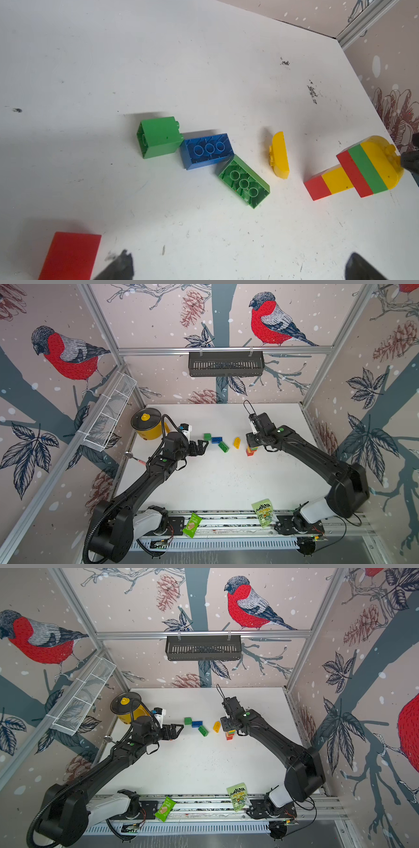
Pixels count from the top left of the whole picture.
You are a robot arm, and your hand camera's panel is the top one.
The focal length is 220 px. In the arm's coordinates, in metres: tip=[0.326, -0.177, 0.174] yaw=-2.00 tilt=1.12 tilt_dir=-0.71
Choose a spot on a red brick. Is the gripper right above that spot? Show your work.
Red brick: pixel (68, 266)
Where the gripper would land: (155, 278)
Offset right in the picture: about -0.071 m
Offset up in the picture: about 0.005 m
Picture right, in the arm's axes = (cos(yaw), sin(yaw)) = (cos(-2.00), sin(-2.00)) = (-0.416, -0.909)
Picture up, in the arm's axes = (-sin(yaw), cos(yaw)) = (0.909, -0.416)
Move = offset right * picture right + offset up * picture up = -0.071 * (-0.416, -0.909) + 0.005 * (0.909, -0.416) = (0.034, 0.062) m
New position = tip + move = (0.326, -0.177) + (0.034, 0.062) = (0.360, -0.115) m
Distance to move = sqrt(0.034^2 + 0.062^2) = 0.071 m
Lined up (within 0.02 m)? 0.071 >= 0.02, so no
